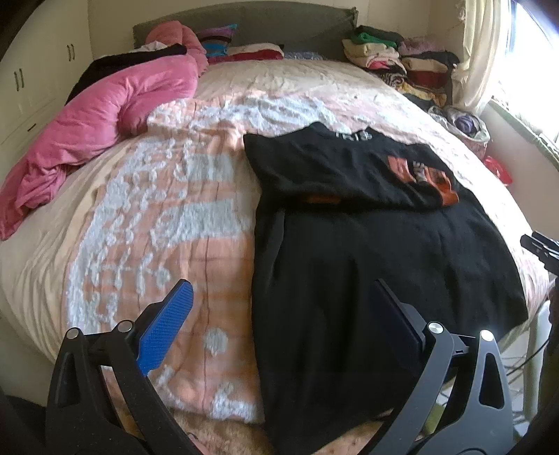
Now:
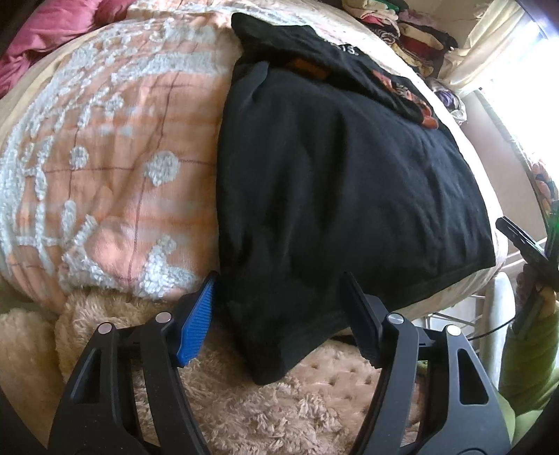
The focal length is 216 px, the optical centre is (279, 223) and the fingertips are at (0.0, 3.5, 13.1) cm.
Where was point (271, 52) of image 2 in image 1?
[285, 197]
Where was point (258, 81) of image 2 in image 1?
[276, 251]
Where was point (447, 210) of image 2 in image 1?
[466, 302]
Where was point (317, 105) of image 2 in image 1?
[331, 260]
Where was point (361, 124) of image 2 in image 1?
[374, 264]
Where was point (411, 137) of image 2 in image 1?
[428, 240]
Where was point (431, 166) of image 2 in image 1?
[450, 261]
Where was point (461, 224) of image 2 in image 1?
[485, 303]
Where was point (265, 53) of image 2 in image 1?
[280, 199]
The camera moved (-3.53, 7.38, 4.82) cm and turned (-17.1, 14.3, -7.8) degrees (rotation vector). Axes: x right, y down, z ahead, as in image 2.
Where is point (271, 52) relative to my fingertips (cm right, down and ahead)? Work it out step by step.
In image 1: (285, 197)
Lens distortion: too large to triangulate
Estimated depth ≈ 17.2 cm
Right of the camera ≈ -0.8 cm
Down from the camera ≈ -17.6 cm
Offset = (right, down, depth) − fingertips = (-0.8, -17.6, 17.2) − (0.0, 3.5, 13.1) = (-0.8, -21.1, 4.1) cm
Between the fingers? no
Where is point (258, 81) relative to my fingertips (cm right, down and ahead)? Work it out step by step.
In image 1: (276, 251)
Lens distortion: too large to triangulate
Estimated depth ≈ 14.2 cm
Right of the camera ≈ -1.7 cm
Down from the camera ≈ -11.1 cm
Offset = (right, down, depth) − fingertips = (-1.7, -11.1, 14.2) − (0.0, 3.5, 13.1) = (-1.7, -14.6, 1.1) cm
Between the fingers? no
